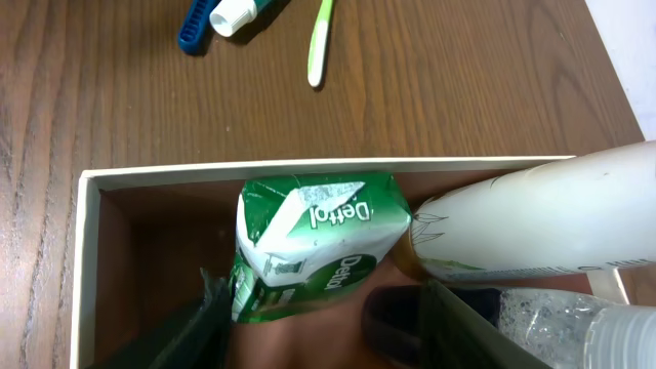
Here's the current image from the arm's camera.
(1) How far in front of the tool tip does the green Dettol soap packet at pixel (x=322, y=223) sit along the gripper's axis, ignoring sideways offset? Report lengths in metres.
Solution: 0.014 metres
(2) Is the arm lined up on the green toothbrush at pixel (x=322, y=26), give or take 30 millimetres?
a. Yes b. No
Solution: b.
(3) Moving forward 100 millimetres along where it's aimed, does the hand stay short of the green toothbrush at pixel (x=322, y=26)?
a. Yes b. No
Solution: a.
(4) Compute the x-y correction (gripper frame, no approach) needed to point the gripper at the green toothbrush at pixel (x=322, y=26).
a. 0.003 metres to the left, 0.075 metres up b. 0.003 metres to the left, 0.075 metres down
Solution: a.
